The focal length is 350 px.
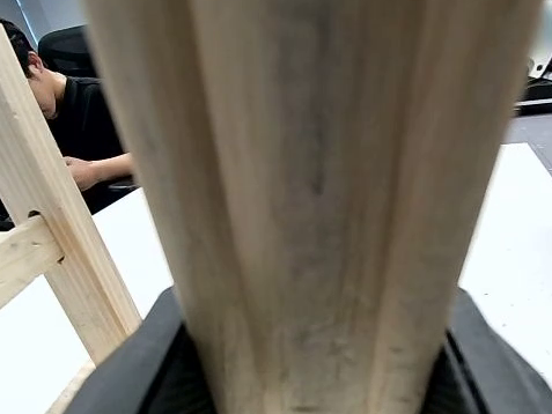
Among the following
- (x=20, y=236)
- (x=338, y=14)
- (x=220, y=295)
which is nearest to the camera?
(x=338, y=14)

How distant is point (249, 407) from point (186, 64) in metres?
0.062

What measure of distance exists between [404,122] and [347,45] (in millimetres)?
11

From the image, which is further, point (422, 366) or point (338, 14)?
point (422, 366)

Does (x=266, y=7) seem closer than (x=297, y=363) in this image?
Yes

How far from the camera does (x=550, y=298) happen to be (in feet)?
0.807

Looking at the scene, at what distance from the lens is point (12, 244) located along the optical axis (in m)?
0.183

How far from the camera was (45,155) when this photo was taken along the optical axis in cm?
19.5

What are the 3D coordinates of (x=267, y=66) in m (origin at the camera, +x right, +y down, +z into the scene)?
(-0.001, -0.015, 0.040)

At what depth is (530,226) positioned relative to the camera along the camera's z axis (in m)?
0.330

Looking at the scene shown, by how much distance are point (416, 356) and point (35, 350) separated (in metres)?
0.349

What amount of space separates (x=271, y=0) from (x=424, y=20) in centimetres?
1.6

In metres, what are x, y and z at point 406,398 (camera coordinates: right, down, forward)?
(0.025, 0.036, 0.062)

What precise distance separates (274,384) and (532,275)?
29.8 centimetres

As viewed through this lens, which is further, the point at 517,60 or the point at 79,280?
the point at 79,280

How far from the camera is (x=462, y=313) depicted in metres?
0.063

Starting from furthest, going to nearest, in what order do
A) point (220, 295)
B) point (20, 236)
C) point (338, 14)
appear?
point (20, 236)
point (220, 295)
point (338, 14)

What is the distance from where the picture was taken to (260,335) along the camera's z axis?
0.059m

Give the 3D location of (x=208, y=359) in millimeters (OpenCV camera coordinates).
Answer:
(-13, 29, 65)

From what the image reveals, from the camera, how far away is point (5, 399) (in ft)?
0.864

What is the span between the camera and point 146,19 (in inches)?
1.65

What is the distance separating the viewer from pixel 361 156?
0.043 meters
